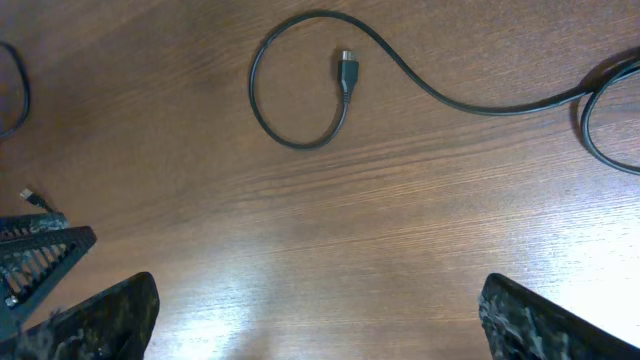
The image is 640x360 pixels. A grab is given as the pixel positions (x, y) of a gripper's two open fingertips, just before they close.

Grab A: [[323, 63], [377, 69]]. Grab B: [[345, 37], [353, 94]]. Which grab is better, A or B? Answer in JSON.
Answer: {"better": "A", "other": "slips"}

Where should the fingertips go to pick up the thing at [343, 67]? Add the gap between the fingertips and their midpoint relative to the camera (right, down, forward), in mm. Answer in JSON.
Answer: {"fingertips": [[332, 64], [367, 69]], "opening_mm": 38, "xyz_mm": [34, -117, 340]}

